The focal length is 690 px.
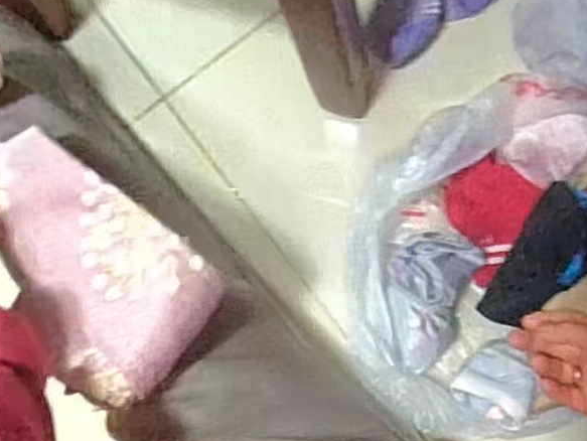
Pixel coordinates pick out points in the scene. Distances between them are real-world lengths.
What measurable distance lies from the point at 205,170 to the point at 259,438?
0.910 feet

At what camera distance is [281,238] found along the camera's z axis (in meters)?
0.637

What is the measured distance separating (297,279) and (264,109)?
0.521 ft

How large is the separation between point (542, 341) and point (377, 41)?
0.303 m

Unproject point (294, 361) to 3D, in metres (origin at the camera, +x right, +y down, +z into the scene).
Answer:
(0.001, 0.110, 0.534)

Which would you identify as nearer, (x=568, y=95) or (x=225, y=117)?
(x=568, y=95)

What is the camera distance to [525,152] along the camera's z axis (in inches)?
21.63

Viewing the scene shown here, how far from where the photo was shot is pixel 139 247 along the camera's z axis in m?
0.456

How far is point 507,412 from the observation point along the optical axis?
50.9 cm

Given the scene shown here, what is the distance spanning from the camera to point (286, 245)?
0.635m

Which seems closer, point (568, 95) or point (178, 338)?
point (178, 338)

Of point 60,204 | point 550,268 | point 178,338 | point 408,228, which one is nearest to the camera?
point 178,338

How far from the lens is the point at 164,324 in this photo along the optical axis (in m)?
0.433

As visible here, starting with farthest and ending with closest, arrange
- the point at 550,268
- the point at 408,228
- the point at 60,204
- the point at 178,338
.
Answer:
the point at 408,228 > the point at 550,268 > the point at 60,204 > the point at 178,338

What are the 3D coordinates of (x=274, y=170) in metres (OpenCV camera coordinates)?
(-0.015, -0.043, 0.649)

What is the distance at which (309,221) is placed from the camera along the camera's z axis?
0.636 metres

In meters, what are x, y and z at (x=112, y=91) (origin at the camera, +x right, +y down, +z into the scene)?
(-0.158, -0.112, 0.677)

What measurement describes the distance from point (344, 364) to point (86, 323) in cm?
20.6

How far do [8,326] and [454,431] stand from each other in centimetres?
33.4

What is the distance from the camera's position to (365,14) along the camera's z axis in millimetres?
643

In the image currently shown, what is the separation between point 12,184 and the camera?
0.492 m

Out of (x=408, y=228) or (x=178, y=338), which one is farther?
(x=408, y=228)

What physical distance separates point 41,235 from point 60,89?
20.7cm
